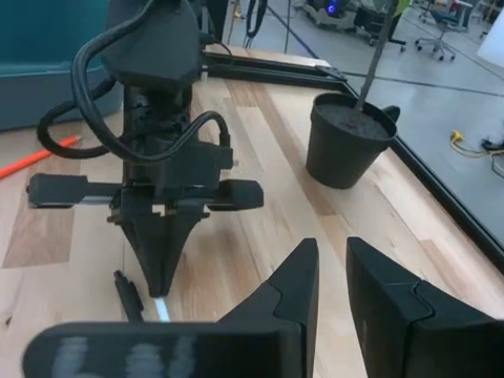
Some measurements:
Aligning the TCP with the orange pencil at (2, 172) requires a shift to the left.
The remaining forward travel before the fingers are even with the orange pencil at (2, 172) is 23.1 centimetres.
